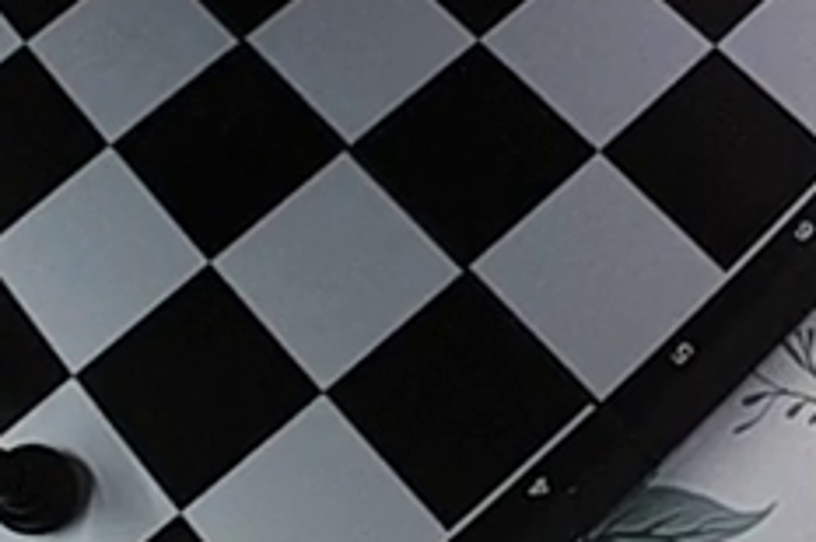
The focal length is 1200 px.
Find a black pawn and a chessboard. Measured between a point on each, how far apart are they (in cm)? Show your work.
Black pawn: at (33, 487), depth ~ 18.9 cm
Chessboard: at (141, 323), depth ~ 20.7 cm
Offset across the image ~ 3.0 cm
Depth offset = 20.7 - 18.9 = 1.8 cm
Straight-line distance = sqrt(offset across the image**2 + depth offset**2) = sqrt(3.0**2 + 1.8**2) = 3.5 cm
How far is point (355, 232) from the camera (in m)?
0.209
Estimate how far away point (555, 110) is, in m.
0.214
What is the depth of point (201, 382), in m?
0.202
